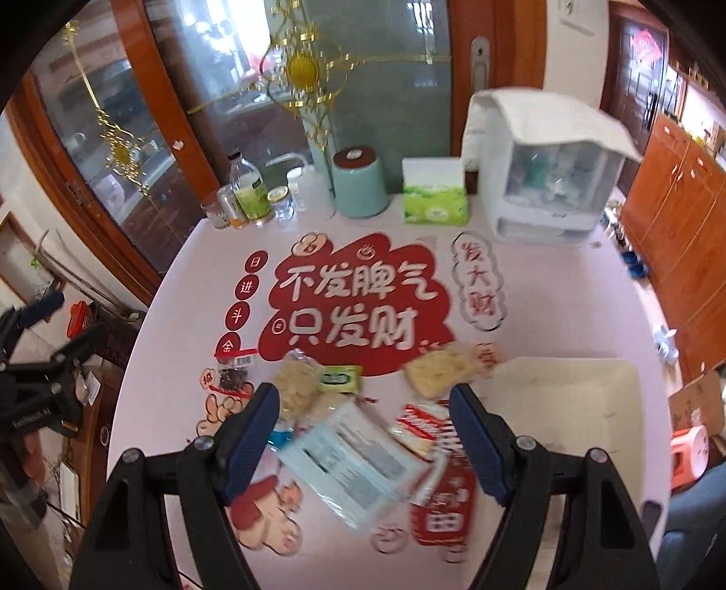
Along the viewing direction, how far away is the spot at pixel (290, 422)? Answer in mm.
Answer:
373 mm
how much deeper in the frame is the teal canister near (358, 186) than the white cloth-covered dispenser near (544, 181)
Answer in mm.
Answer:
145 mm
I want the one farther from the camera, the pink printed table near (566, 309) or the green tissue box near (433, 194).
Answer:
the green tissue box
